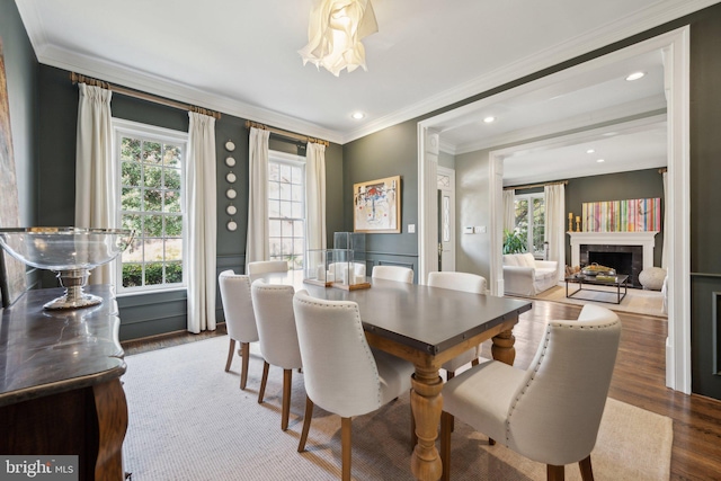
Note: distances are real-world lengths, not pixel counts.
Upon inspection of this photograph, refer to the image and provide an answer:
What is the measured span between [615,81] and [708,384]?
116 inches

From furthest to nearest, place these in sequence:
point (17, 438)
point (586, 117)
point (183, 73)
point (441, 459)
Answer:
point (586, 117), point (183, 73), point (441, 459), point (17, 438)

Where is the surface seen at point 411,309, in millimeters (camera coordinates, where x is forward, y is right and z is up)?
(1641, 283, -379)

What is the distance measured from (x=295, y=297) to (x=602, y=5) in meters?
2.96

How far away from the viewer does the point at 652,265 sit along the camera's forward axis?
21.5 ft

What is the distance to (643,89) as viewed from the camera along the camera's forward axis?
3.37 m

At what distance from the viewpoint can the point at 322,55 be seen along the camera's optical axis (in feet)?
6.23

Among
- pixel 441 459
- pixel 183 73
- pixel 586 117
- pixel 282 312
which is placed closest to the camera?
pixel 441 459

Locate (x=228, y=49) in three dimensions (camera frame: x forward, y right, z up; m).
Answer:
(2.67, -1.19, 1.72)

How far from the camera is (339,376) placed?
1.35 metres

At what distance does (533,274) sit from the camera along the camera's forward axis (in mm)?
5527

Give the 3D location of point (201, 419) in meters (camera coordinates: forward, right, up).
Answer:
(1.92, -1.03, -1.16)

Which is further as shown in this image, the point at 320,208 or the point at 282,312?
the point at 320,208

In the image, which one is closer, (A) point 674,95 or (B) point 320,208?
(A) point 674,95

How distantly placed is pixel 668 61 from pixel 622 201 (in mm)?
6045

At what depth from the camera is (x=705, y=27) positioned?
6.84 ft

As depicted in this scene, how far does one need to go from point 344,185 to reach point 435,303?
3.61 metres

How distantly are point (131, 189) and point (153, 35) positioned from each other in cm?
162

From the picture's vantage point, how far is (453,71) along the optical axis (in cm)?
307

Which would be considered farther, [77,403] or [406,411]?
[406,411]

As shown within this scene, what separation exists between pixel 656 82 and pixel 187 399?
17.7 ft

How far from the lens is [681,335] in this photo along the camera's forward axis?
2174mm

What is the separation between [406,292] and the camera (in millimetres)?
2104
